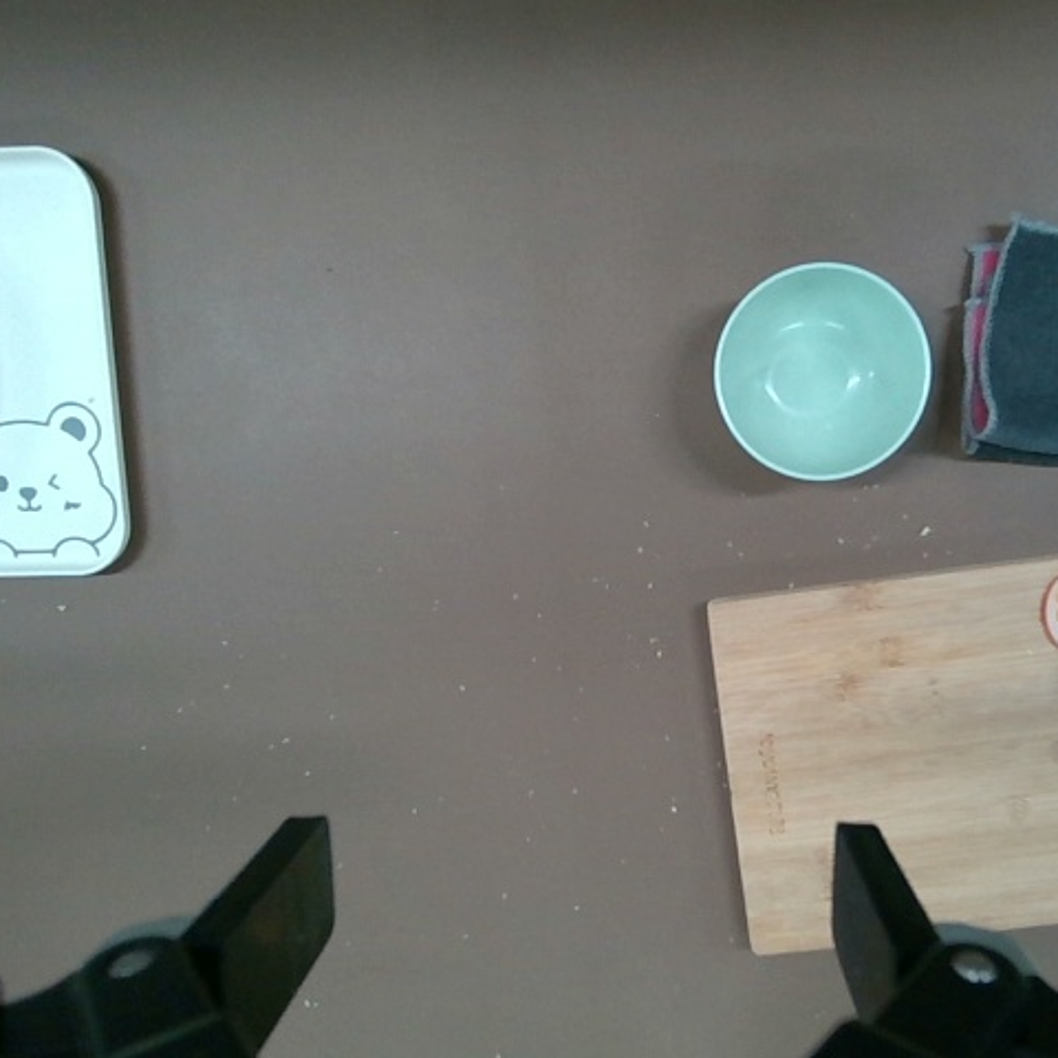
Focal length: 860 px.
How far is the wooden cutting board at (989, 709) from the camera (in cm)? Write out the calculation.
True size ~ 23.8 cm
Edges: (973, 566), (1015, 925)
Apparent size = sqrt((1015 - 973)**2 + (925 - 566)**2) = 361 px
Distance = focal length * true size / apparent size = 860 * 23.8 / 361 = 56.7 cm
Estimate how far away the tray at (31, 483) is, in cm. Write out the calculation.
True size ~ 27.2 cm
Edges: (33, 146), (33, 574)
Apparent size = 574 - 146 = 428 px
Distance = focal length * true size / apparent size = 860 * 27.2 / 428 = 54.7 cm
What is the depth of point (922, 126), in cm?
51.0
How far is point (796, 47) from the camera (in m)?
0.509
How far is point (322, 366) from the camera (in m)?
0.542
